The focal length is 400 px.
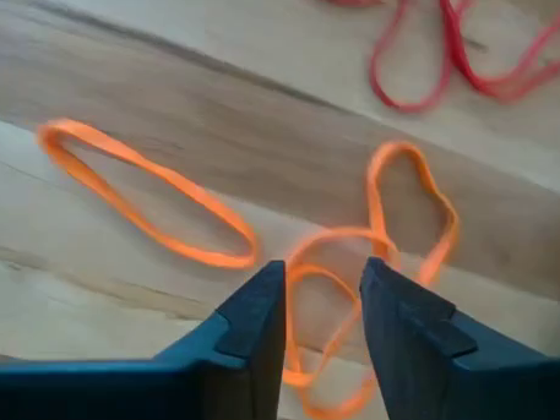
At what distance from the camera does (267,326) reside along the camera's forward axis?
68 millimetres

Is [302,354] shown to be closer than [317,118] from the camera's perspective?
No

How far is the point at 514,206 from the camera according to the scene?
158 mm

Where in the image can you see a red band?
[505,85]

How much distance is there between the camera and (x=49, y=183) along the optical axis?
14.1 cm

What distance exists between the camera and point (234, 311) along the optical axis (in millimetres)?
73

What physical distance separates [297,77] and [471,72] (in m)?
0.063

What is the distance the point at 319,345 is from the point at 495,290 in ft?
0.259

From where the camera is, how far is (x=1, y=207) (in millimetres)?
142

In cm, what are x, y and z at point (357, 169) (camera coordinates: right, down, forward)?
(2.9, -1.5, 14.8)

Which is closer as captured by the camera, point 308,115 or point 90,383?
point 90,383

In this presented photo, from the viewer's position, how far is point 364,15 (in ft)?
0.441

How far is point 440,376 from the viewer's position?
2.38 inches

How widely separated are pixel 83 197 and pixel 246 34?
0.081 meters

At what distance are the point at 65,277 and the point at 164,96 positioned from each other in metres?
0.077

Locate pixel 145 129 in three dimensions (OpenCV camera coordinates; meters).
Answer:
(-0.046, -0.028, 0.139)

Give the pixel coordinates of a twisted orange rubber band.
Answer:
[385, 247]

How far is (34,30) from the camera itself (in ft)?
0.420
